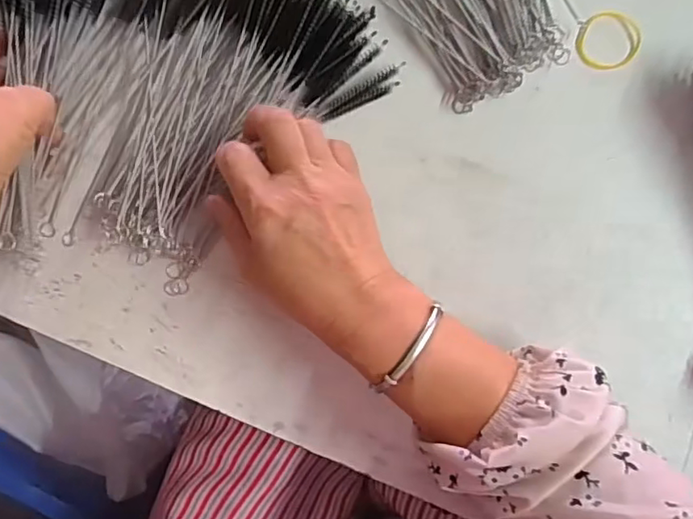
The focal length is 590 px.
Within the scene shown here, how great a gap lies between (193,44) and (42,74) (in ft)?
0.298

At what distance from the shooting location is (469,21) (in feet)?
1.262

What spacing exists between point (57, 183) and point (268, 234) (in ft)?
0.521

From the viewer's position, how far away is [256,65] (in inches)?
14.21

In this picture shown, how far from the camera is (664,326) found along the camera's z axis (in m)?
0.387

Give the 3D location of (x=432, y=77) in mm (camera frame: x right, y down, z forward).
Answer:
(51, -114, 383)

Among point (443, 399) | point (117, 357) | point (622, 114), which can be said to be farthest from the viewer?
point (622, 114)

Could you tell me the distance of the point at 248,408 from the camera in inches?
14.16

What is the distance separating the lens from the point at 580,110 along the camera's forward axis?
39.1 cm

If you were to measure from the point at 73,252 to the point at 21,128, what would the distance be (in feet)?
0.334

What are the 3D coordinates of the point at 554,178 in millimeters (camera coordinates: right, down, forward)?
(128, -51, 391)

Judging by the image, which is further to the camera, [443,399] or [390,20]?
[390,20]

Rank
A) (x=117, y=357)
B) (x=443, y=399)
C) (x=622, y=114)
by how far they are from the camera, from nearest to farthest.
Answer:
(x=443, y=399) → (x=117, y=357) → (x=622, y=114)

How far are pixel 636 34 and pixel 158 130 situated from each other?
0.303 m

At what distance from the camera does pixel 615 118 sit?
394mm

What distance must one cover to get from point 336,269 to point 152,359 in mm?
139

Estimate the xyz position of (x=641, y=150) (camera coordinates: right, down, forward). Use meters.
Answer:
(0.182, -0.068, 0.396)

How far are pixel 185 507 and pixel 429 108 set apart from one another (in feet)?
1.033

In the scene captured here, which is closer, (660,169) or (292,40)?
(292,40)

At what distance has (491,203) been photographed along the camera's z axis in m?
0.386

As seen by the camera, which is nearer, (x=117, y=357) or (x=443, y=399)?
(x=443, y=399)

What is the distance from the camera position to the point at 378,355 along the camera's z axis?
0.303m

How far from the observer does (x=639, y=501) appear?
26.9cm
